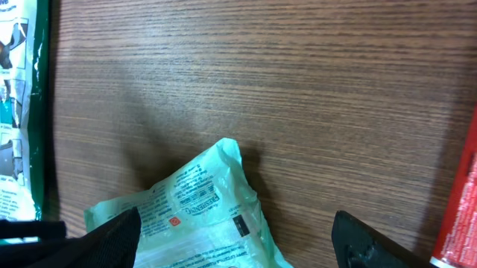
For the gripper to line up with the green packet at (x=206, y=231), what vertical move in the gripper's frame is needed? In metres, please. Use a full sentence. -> In the gripper's frame, the green packet at (x=206, y=231) sits relative to its pointing line, up or down, at 0.031m down.
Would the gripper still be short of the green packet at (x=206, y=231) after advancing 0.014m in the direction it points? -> Yes.
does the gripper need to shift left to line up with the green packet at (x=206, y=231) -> Yes.
